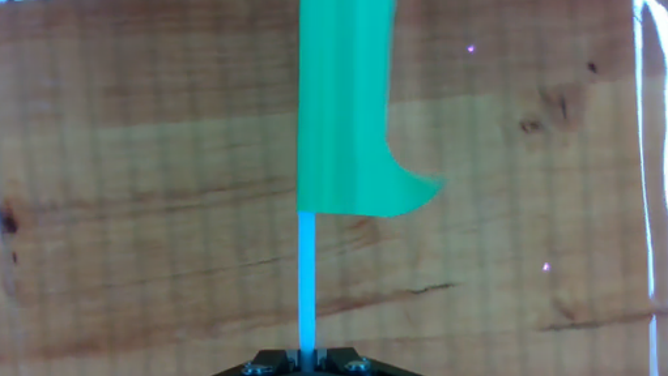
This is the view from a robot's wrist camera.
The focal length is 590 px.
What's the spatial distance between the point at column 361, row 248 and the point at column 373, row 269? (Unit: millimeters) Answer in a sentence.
Measured in 3D, the distance from the point at column 361, row 248 to the point at column 373, row 269 is 28 millimeters.

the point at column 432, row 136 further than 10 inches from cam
yes

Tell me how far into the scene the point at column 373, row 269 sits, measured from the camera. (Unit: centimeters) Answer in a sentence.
In camera coordinates, the point at column 373, row 269 has a depth of 69.2 centimeters.

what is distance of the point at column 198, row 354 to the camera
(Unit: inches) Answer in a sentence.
The distance from the camera to the point at column 198, row 354 is 27.3 inches.

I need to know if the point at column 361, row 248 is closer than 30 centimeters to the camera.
no

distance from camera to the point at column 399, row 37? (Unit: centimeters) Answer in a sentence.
In camera coordinates, the point at column 399, row 37 has a depth of 68.8 centimeters.

